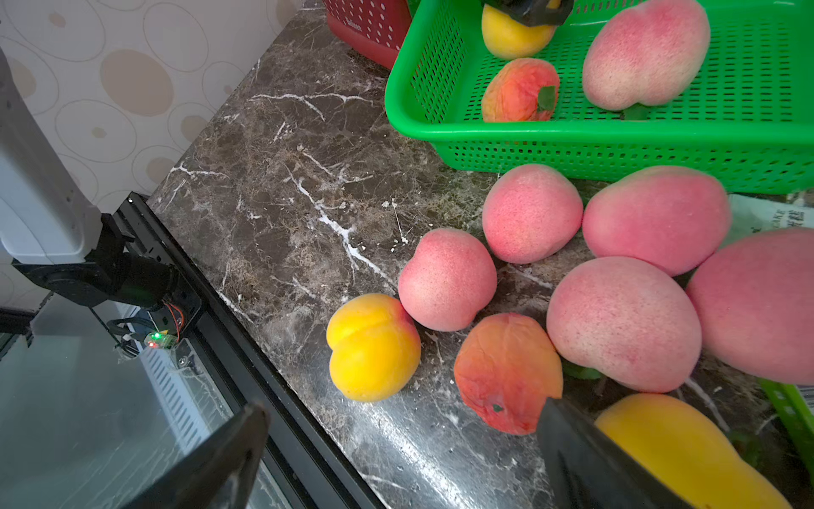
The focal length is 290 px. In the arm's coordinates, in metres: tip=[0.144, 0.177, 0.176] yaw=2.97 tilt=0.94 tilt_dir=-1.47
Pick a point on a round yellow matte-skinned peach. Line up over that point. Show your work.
Round yellow matte-skinned peach: at (374, 342)
Spot straight below the gripper: (465, 403)
Offset right in the picture ≈ -0.064 m
Offset up in the picture ≈ 0.039 m
Picture right, in the arm's axes = (cos(yaw), sin(yaw)) = (cos(2.97), sin(2.97)) = (-0.985, 0.171)
Picture up, in the arm's axes = (-sin(yaw), cos(yaw)) = (-0.171, -0.985)
Move = offset right * picture right + offset up * picture up = -0.064 * (-0.985, 0.171) + 0.039 * (-0.171, -0.985) = (0.056, -0.049) m
Goal = tip + move = (0.144, 0.177) + (0.056, -0.049) = (0.200, 0.128) m
Length of the move = sqrt(0.056^2 + (-0.049)^2) = 0.074 m
Already lined up (within 0.02 m)? 0.074 >= 0.02, so no
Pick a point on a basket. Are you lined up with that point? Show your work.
Basket: at (736, 128)
Spot straight below the gripper: (465, 403)
Offset right in the picture ≈ 0.167 m
Offset up in the picture ≈ 0.131 m
Picture right, in the arm's axes = (cos(yaw), sin(yaw)) = (cos(2.97), sin(2.97)) = (-0.985, 0.171)
Picture up, in the arm's axes = (-sin(yaw), cos(yaw)) = (-0.171, -0.985)
Move = offset right * picture right + offset up * picture up = 0.167 * (-0.985, 0.171) + 0.131 * (-0.171, -0.985) = (-0.187, -0.100) m
Goal = tip + move = (0.144, 0.177) + (-0.187, -0.100) = (-0.043, 0.077) m
Length of the move = sqrt((-0.187)^2 + (-0.100)^2) = 0.212 m
Lined up (within 0.02 m)? 0.212 >= 0.02, so no
